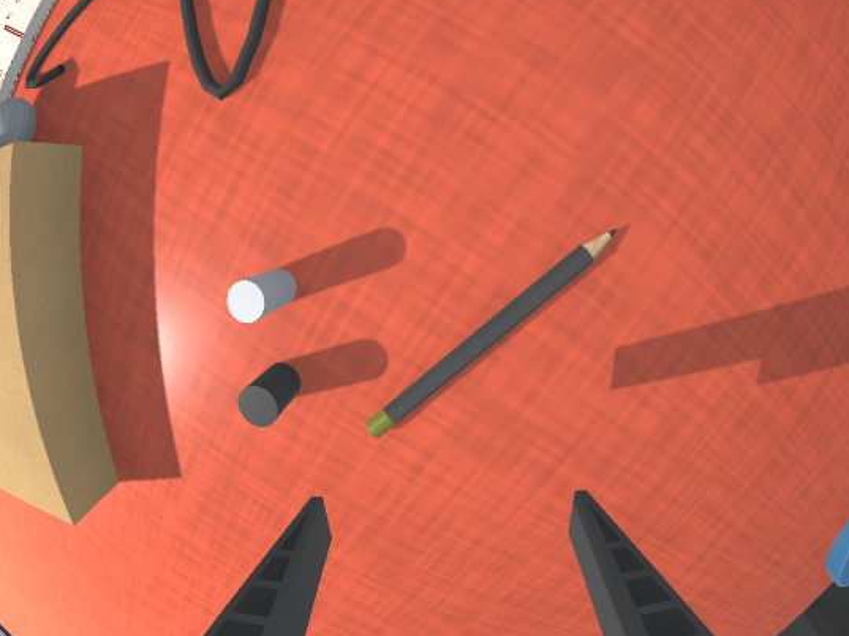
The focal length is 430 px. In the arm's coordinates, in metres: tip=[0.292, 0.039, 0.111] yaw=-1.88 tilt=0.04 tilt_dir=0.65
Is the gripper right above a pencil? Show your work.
Pencil: pixel (487, 334)
Spot straight below the gripper: (451, 419)
Error right in the image ~ 0.013 m
Error up in the image ~ 0.040 m
Image right, in the arm's axes = (cos(yaw), sin(yaw)) = (cos(-1.88), sin(-1.88)) = (-0.304, -0.953)
Image up, in the arm's axes = (-sin(yaw), cos(yaw)) = (0.953, -0.304)
Move = error right * image right + error up * image up = 0.013 * (-0.304, -0.953) + 0.040 * (0.953, -0.304) = (0.034, -0.025) m
Target = tip + move = (0.292, 0.039) + (0.034, -0.025) = (0.326, 0.014) m
Distance to move = sqrt(0.034**2 + (-0.025)**2) = 0.042 m
Lined up (within 0.02 m)? 0.042 >= 0.02, so no
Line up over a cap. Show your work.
Cap: pixel (269, 394)
Spot straight below the gripper: (451, 419)
Error right in the image ~ -0.068 m
Error up in the image ~ 0.023 m
Image right, in the arm's axes = (cos(yaw), sin(yaw)) = (cos(-1.88), sin(-1.88)) = (-0.304, -0.953)
Image up, in the arm's axes = (-sin(yaw), cos(yaw)) = (0.953, -0.304)
Move = error right * image right + error up * image up = -0.068 * (-0.304, -0.953) + 0.023 * (0.953, -0.304) = (0.043, 0.058) m
Target = tip + move = (0.292, 0.039) + (0.043, 0.058) = (0.335, 0.097) m
Distance to move = sqrt(0.043**2 + 0.058**2) = 0.072 m
Lined up to begin with (within 0.02 m)? 0.072 >= 0.02, so no
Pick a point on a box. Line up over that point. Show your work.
Box: pixel (27, 325)
Spot straight below the gripper: (451, 419)
Error right in the image ~ -0.194 m
Error up in the image ~ 0.060 m
Image right, in the arm's axes = (cos(yaw), sin(yaw)) = (cos(-1.88), sin(-1.88)) = (-0.304, -0.953)
Image up, in the arm's axes = (-sin(yaw), cos(yaw)) = (0.953, -0.304)
Move = error right * image right + error up * image up = -0.194 * (-0.304, -0.953) + 0.060 * (0.953, -0.304) = (0.116, 0.167) m
Target = tip + move = (0.292, 0.039) + (0.116, 0.167) = (0.408, 0.206) m
Distance to move = sqrt(0.116**2 + 0.167**2) = 0.203 m
Lined up to begin with (within 0.02 m)? 0.203 >= 0.02, so no
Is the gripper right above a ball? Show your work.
Ball: pixel (27, 132)
Spot straight below the gripper: (451, 419)
Error right in the image ~ -0.225 m
Error up in the image ~ 0.161 m
Image right, in the arm's axes = (cos(yaw), sin(yaw)) = (cos(-1.88), sin(-1.88)) = (-0.304, -0.953)
Image up, in the arm's axes = (-sin(yaw), cos(yaw)) = (0.953, -0.304)
Move = error right * image right + error up * image up = -0.225 * (-0.304, -0.953) + 0.161 * (0.953, -0.304) = (0.222, 0.165) m
Target = tip + move = (0.292, 0.039) + (0.222, 0.165) = (0.514, 0.204) m
Distance to move = sqrt(0.222**2 + 0.165**2) = 0.277 m
Lined up (within 0.02 m)? 0.277 >= 0.02, so no
